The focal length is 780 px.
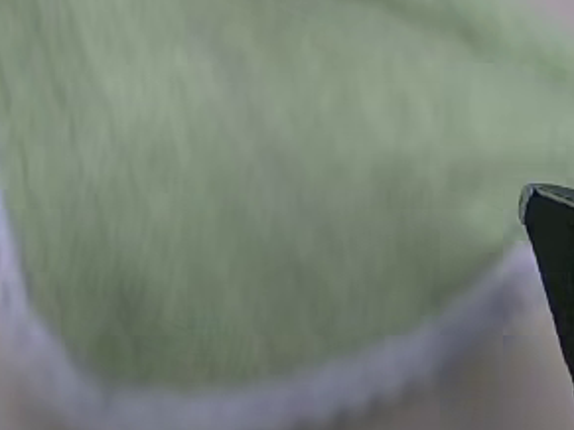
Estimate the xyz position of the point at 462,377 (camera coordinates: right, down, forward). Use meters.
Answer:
(0.032, 0.030, 0.152)

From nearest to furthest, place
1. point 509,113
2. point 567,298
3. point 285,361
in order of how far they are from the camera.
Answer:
point 567,298
point 285,361
point 509,113

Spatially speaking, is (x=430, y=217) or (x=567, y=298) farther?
(x=430, y=217)

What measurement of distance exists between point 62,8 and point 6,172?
52mm

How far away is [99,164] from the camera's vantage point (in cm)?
16.4

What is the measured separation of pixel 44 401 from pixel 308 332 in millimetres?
51

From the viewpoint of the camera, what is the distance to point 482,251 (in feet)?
0.565

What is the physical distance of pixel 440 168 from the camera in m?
0.187

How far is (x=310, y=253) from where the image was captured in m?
0.163

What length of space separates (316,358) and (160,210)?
0.044 meters

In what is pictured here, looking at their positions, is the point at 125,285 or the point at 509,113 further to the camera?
the point at 509,113

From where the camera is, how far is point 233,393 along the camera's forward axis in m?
0.141

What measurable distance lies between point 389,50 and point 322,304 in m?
0.086

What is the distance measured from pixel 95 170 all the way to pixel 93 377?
0.154 ft

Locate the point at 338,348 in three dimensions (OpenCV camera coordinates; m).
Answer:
(0.009, 0.025, 0.150)

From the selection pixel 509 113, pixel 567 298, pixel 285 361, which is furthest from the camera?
pixel 509 113

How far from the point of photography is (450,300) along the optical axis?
162 mm

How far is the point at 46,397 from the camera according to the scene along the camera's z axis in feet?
0.435

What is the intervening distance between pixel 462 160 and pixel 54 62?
9.9 centimetres

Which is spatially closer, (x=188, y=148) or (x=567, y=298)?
(x=567, y=298)

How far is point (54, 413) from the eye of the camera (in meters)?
0.131

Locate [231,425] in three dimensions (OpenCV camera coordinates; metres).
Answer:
(-0.010, 0.037, 0.138)

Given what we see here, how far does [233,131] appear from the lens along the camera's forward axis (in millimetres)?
180
